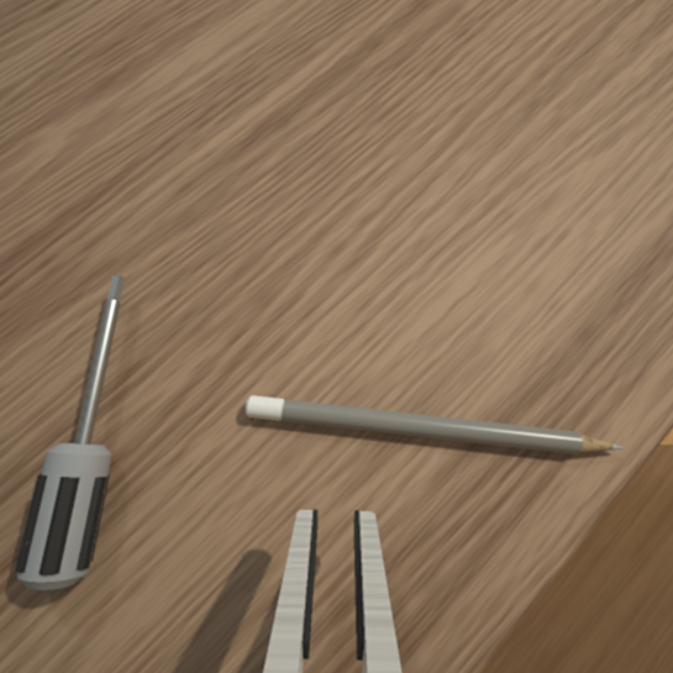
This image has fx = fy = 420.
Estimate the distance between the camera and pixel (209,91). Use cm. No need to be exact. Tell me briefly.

Looks like 20 cm.

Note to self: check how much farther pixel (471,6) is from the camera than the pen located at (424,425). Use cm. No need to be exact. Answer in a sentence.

My estimate is 6 cm.

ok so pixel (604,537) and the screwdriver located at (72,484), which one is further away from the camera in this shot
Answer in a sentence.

The farther one is pixel (604,537).

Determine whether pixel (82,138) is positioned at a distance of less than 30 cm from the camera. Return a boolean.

true

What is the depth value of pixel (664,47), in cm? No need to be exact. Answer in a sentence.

It's 20 cm away.

